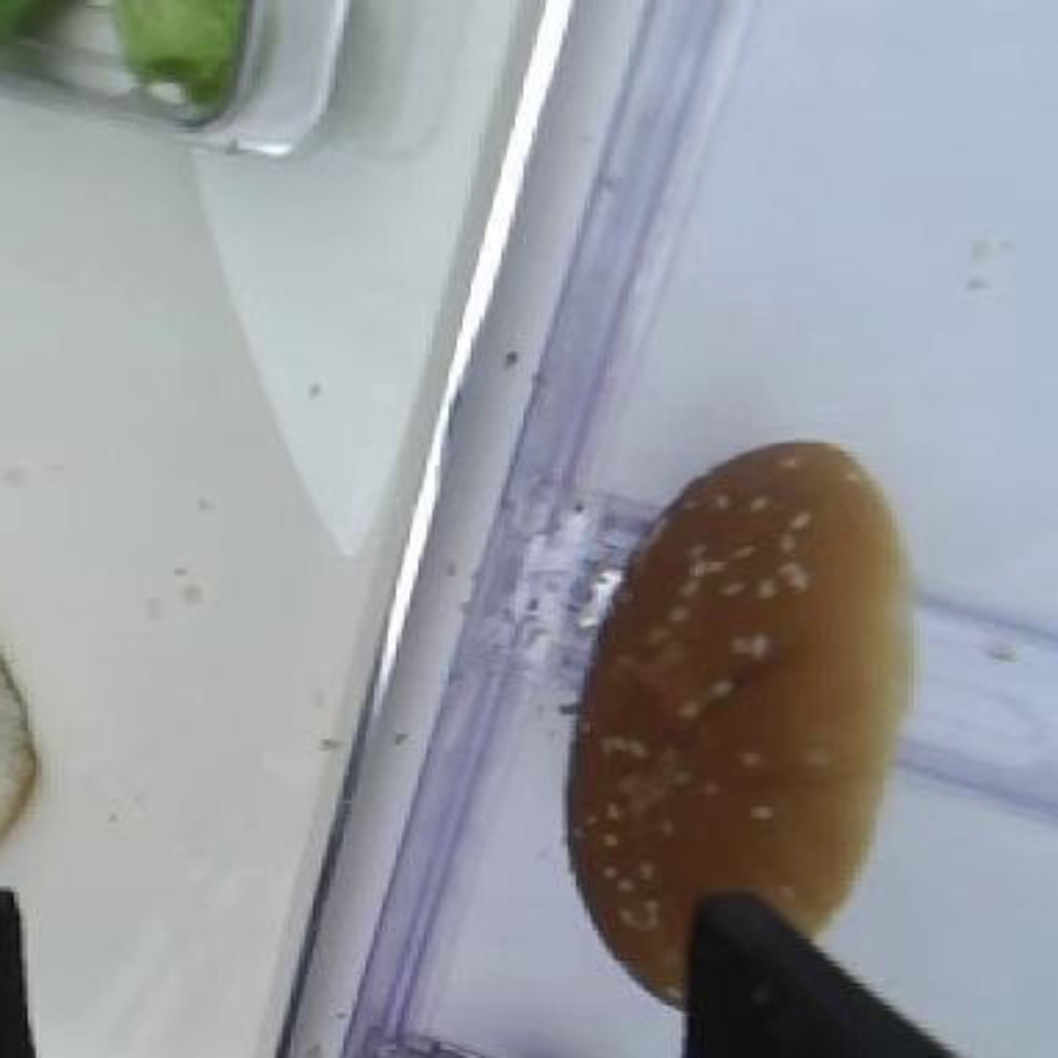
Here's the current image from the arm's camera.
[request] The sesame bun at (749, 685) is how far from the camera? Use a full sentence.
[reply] From the lens, the sesame bun at (749, 685) is about 17.9 centimetres away.
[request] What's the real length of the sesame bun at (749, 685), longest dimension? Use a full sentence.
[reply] The span of the sesame bun at (749, 685) along its longest direction is 8.4 centimetres.
